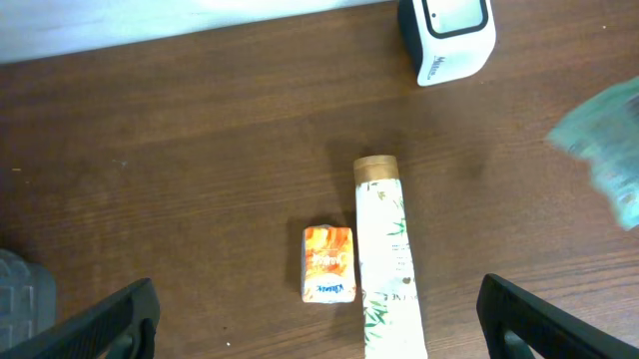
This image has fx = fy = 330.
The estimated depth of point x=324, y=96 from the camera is 41.6 cm.
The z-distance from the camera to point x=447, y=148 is 40.0 cm.
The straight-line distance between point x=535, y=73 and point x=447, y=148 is 16.9 cm.
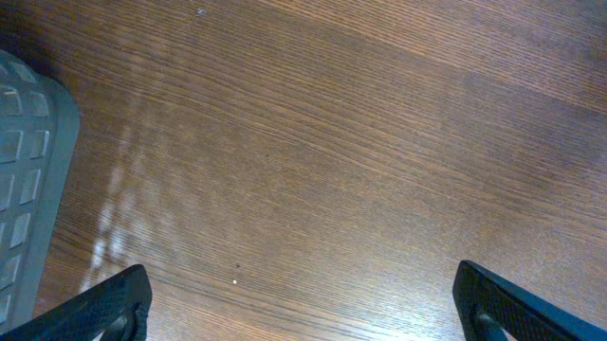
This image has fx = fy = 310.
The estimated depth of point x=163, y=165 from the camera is 27.8 cm.
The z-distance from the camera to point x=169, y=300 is 29.4 cm.
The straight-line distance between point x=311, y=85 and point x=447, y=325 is 25.2 cm.
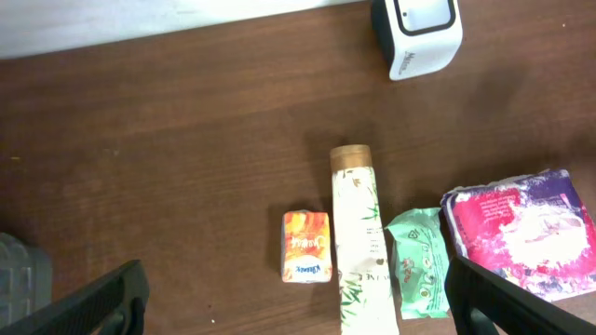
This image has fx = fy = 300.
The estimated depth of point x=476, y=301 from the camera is 7.9 cm.
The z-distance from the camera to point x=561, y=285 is 30.0 cm.
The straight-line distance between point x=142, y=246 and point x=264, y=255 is 14.7 cm.
